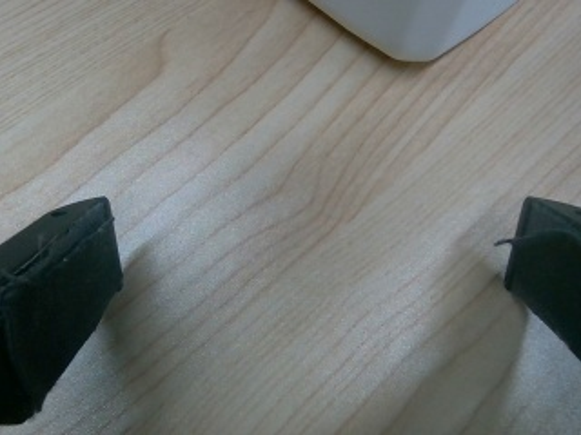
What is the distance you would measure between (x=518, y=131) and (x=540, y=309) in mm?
62

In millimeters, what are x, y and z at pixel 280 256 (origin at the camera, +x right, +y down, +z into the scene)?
(-3, 10, 104)

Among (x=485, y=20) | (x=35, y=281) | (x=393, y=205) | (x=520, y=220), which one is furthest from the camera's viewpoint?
(x=485, y=20)

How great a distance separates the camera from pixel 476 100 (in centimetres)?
12.3

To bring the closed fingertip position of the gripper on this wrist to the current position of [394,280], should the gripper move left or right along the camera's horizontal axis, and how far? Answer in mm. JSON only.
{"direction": "right", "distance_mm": 19}

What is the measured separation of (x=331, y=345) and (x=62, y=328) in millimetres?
58

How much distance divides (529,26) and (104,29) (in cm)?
14.6

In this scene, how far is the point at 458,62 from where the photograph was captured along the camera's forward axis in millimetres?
129

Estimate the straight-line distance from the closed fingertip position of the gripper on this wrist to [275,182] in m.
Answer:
0.017

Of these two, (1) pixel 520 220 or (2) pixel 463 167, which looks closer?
(1) pixel 520 220

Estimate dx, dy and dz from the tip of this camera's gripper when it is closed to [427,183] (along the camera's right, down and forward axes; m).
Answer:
(0.031, -0.012, 0.000)

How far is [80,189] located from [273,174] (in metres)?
0.055

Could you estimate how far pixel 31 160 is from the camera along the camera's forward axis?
0.115 m

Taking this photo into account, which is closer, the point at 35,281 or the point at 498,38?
the point at 35,281

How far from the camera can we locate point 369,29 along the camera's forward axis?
0.407ft

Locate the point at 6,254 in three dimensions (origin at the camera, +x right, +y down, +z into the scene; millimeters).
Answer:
(-47, 6, 64)

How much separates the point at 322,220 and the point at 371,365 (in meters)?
0.039

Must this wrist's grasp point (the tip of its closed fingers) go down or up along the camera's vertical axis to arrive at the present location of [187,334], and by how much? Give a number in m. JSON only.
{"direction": "down", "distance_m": 0.027}

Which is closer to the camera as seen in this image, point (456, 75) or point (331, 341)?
point (331, 341)

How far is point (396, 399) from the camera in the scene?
0.299 ft

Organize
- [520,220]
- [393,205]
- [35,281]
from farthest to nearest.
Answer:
[393,205], [520,220], [35,281]

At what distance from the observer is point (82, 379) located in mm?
92

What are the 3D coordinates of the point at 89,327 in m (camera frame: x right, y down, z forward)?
(-0.039, 0.022, 0.076)

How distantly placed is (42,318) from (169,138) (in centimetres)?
6.8

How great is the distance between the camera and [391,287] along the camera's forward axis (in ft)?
0.331

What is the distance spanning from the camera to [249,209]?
109 millimetres

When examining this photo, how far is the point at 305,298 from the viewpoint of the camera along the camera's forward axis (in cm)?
10.0
